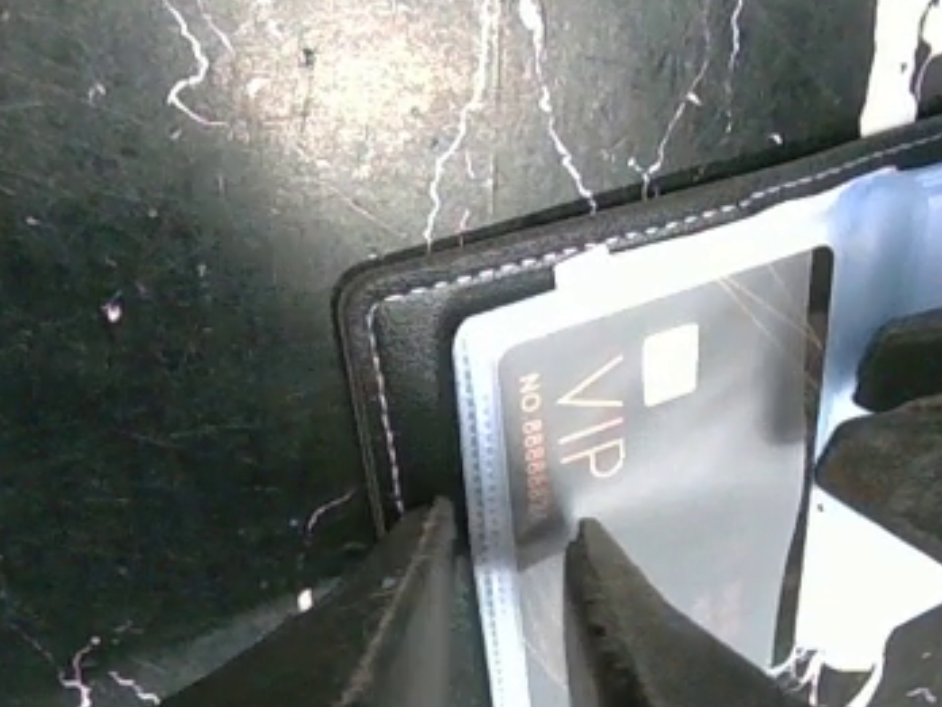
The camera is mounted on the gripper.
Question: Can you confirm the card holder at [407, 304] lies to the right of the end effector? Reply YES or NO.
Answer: NO

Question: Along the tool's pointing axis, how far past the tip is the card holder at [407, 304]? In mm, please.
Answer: ~14 millimeters

